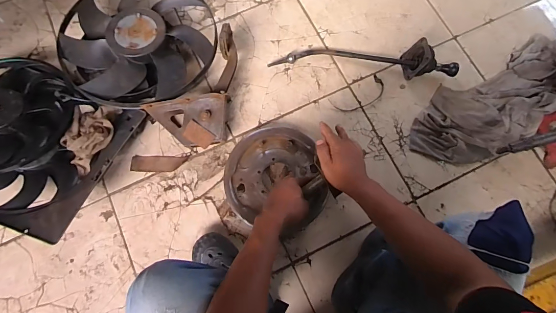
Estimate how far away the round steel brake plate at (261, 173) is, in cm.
86.1
